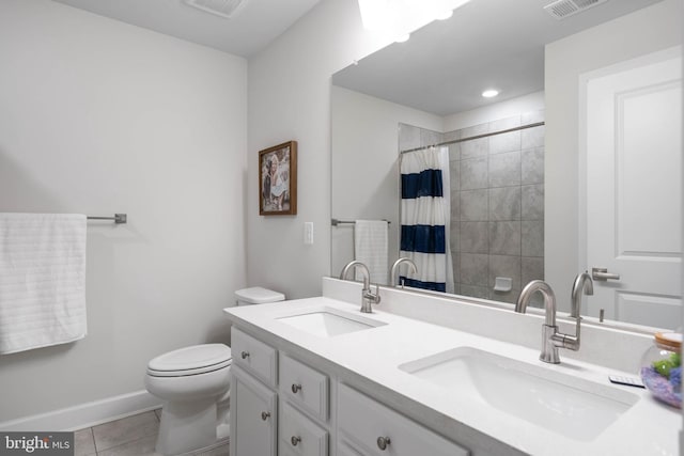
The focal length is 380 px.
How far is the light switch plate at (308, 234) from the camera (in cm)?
219.1
